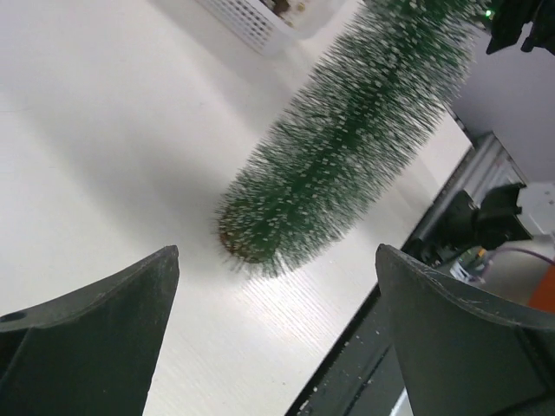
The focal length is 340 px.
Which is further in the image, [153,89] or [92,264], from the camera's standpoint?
[153,89]

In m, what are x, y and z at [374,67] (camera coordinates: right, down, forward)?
(0.060, -0.092, 0.215)

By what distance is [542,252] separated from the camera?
0.72 m

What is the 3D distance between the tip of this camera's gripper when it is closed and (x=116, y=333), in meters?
0.07

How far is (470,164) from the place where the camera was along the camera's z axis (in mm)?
714

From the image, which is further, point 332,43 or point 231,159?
point 332,43

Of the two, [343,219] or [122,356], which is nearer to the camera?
[122,356]

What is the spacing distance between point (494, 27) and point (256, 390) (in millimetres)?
472

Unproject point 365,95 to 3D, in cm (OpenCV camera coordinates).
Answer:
(5.7, -7.7, 22.7)

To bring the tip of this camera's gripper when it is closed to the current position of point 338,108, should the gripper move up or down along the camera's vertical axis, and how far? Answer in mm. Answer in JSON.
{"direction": "up", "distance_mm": 89}

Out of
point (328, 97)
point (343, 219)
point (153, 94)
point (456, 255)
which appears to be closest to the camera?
point (328, 97)

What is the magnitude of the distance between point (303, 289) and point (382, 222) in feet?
0.63

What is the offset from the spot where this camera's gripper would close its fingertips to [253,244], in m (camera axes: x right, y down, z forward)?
(-0.025, 0.017, 0.196)

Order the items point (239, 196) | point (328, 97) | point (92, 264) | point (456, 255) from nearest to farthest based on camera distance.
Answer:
point (328, 97)
point (239, 196)
point (92, 264)
point (456, 255)

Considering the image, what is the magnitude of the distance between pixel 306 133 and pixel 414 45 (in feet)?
0.31

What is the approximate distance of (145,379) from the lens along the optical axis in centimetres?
11.2

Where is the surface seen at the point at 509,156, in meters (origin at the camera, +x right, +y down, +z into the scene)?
(0.531, -0.126, 0.778)

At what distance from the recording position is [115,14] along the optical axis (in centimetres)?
46.1

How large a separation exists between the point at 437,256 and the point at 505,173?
0.33 metres

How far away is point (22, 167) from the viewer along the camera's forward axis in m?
0.37

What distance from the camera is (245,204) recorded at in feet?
1.07

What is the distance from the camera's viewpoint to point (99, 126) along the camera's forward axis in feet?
1.36

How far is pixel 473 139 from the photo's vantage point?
0.77 metres

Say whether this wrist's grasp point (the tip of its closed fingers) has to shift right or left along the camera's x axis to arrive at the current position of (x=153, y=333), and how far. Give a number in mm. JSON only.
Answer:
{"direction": "left", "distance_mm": 43}

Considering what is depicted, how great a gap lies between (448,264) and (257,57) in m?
0.48

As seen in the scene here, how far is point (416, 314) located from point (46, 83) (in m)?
0.48

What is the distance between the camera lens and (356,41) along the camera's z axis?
0.21 meters
